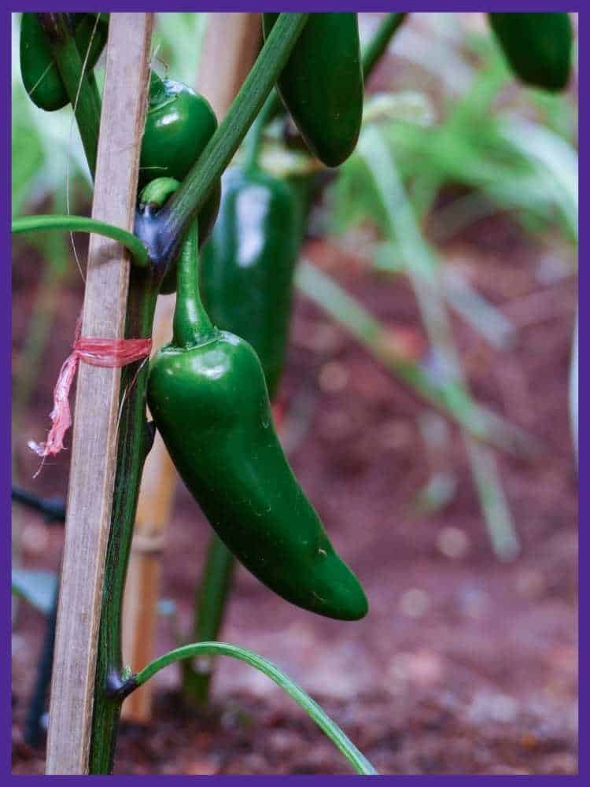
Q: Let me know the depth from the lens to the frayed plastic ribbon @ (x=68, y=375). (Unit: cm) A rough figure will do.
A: ~35 centimetres.
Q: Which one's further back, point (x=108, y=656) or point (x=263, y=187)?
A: Point (x=263, y=187).
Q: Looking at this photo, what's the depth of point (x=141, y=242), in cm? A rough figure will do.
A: ~34 centimetres.
